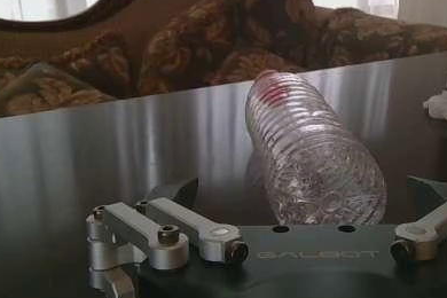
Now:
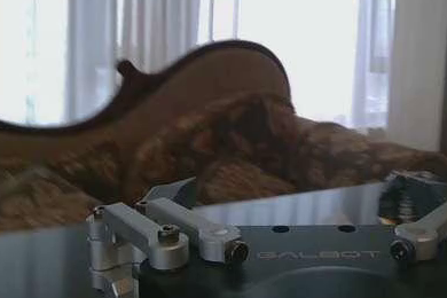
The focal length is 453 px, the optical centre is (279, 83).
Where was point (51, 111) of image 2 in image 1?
[38, 5]
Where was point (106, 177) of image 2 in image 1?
[116, 72]
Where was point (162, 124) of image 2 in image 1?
[169, 14]
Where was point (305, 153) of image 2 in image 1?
[327, 40]
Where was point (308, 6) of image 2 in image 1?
out of view
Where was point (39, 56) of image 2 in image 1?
out of view
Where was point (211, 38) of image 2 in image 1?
out of view
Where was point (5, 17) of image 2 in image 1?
out of view
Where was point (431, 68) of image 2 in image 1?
out of view
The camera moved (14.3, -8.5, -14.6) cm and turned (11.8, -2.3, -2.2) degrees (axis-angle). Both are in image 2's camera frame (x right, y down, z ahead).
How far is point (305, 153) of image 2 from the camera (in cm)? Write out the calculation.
Match in image 1: (327, 40)
Lens distortion: small
Corrected for the turn = (327, 40) rotated by (-11.8, 2.3, 2.2) degrees = (345, 136)
Disparity in x = 345 − 305 = 40 px
Pixels from centre = 345 − 279 = 66 px
Depth = (focal length × move right − pixels from centre × move ahead) / disparity = (453 × 14.3 − 66 × (-14.6)) / 40 = (6477.9 − (-963.6)) / 40 = 7441.5 / 40 = 186.0 cm
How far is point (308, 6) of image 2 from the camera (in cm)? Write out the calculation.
Match in image 1: out of view, so can't triangulate
Depth by eye ≈ 295.4 cm
